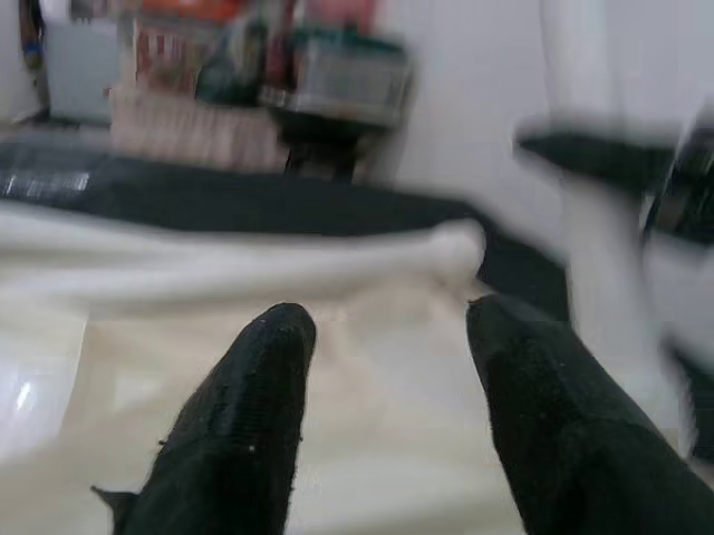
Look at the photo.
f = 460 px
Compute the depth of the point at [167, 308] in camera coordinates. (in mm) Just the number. 327
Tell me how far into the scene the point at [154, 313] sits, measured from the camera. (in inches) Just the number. 12.4
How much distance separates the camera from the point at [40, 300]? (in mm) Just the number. 300
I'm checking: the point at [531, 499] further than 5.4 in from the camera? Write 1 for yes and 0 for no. 0
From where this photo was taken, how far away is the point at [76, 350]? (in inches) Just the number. 10.7
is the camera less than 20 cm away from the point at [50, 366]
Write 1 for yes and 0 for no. 0
